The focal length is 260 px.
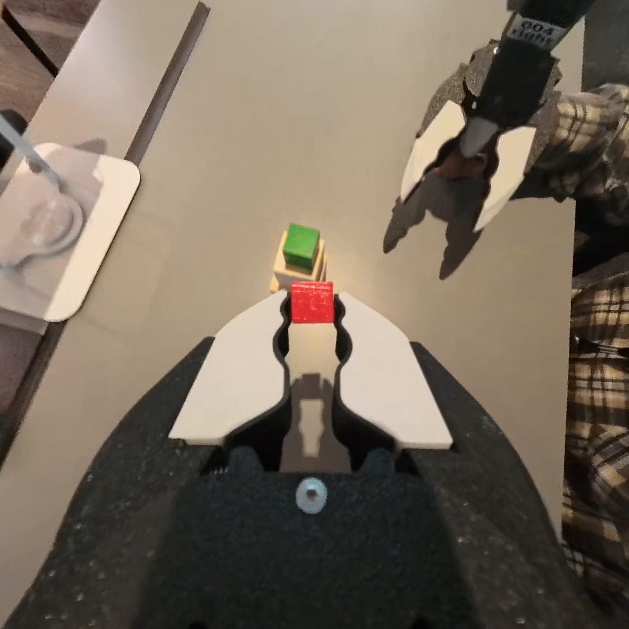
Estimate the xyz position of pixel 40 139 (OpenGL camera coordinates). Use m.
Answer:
(-0.386, 0.247, -0.372)

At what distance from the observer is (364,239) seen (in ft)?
1.100

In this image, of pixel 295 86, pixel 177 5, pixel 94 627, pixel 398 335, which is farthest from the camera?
pixel 177 5

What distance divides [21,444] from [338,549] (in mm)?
418

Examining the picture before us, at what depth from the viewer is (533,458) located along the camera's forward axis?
0.279m

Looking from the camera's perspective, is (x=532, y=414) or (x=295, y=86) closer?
(x=532, y=414)

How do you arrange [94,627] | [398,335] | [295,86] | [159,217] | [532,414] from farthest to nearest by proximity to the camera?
[295,86]
[159,217]
[532,414]
[398,335]
[94,627]

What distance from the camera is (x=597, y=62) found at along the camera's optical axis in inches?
52.98

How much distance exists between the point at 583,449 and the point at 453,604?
396 millimetres

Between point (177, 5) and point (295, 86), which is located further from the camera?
point (177, 5)

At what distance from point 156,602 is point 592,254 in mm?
658

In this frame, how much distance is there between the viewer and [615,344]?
1.018ft

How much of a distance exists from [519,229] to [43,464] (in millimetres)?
616

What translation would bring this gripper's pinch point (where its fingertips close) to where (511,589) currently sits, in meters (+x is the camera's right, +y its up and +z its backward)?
(0.030, -0.051, 0.104)

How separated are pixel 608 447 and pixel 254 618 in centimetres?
41.0

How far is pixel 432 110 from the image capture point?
0.242 meters

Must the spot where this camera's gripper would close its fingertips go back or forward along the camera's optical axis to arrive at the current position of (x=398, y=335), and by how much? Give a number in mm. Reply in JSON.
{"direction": "back", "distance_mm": 47}

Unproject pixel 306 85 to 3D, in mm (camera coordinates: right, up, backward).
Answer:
(-12, 338, -389)

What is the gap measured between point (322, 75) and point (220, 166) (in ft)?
0.690

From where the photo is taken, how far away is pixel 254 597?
3.8 cm

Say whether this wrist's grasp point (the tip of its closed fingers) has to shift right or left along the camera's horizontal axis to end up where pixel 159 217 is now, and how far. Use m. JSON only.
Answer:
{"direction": "left", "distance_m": 0.202}

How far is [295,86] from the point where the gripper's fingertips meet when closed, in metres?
0.407

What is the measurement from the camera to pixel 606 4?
1.407m

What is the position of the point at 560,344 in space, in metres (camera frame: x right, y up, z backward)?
(0.284, -0.035, -0.305)

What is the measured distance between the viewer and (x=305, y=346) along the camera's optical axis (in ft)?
1.009

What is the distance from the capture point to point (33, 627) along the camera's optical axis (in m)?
0.038

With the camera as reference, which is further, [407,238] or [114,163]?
[114,163]
